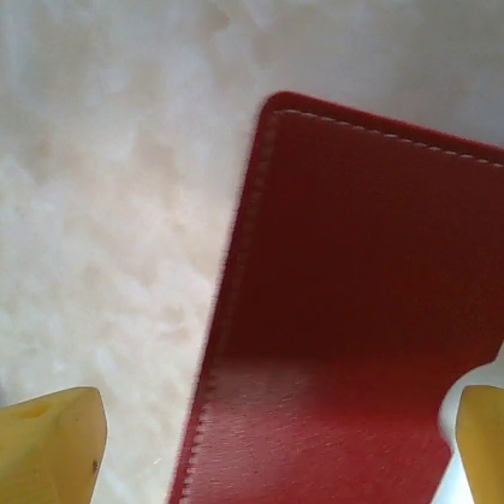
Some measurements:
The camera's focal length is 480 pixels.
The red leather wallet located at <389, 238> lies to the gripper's right.
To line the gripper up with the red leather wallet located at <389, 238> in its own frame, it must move 3.2 centimetres up.
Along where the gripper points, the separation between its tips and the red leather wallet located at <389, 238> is 1.1 centimetres.
